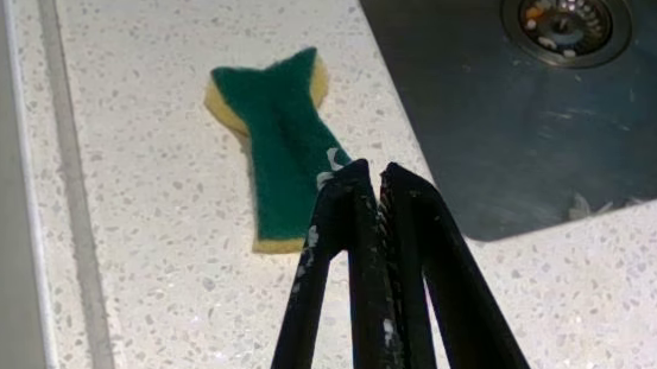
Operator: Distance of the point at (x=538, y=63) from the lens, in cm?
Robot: It's roughly 69 cm from the lens.
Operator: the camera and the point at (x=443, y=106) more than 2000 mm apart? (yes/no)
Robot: No
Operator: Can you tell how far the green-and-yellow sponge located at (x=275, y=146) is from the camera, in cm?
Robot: It's about 34 cm away.
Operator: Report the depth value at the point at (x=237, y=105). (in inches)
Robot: Roughly 14 in from the viewpoint.
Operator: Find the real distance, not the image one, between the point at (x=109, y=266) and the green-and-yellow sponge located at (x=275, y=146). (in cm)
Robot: They're about 9 cm apart.
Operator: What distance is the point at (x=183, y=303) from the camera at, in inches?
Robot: 12 in.
